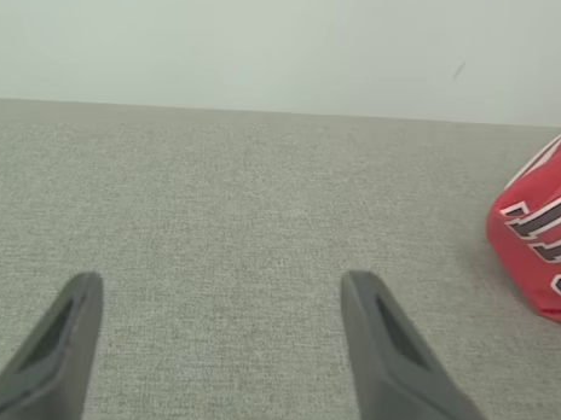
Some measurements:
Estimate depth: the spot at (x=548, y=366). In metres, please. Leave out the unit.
0.258

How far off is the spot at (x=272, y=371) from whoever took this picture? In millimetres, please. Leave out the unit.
238

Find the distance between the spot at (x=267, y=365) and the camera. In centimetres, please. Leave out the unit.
24.0

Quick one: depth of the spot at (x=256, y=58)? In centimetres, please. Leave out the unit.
64.2

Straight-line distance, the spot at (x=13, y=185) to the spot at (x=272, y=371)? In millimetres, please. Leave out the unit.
204

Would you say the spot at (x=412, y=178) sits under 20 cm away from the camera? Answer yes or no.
No.

